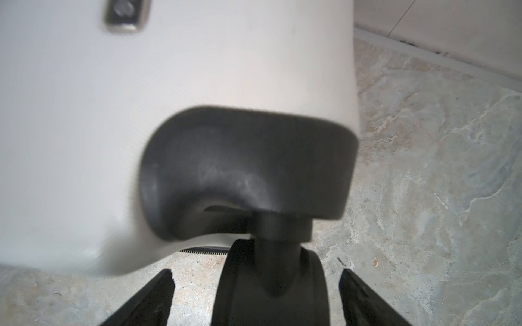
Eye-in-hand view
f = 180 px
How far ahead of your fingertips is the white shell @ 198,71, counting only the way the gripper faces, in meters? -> 0.008 m.
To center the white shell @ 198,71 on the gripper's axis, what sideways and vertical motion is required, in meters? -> Left by 0.017 m / up by 0.089 m.
